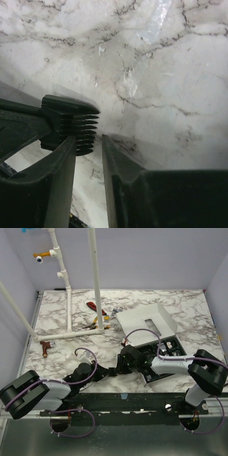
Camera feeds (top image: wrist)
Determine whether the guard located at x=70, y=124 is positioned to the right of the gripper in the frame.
Nope
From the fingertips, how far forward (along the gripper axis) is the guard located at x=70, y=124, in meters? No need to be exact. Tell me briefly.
The guard located at x=70, y=124: 0.01m.
